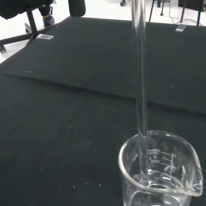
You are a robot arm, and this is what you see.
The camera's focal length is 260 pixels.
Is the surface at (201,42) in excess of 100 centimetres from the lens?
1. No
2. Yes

1.

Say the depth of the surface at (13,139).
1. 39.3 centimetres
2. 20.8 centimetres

1.

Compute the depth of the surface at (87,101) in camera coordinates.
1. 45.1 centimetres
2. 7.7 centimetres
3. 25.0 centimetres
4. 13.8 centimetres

1.

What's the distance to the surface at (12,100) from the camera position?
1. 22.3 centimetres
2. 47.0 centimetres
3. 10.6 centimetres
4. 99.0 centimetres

2.

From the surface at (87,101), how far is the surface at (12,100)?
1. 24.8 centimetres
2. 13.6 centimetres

2.

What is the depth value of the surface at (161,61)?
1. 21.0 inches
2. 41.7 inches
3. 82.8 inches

1.

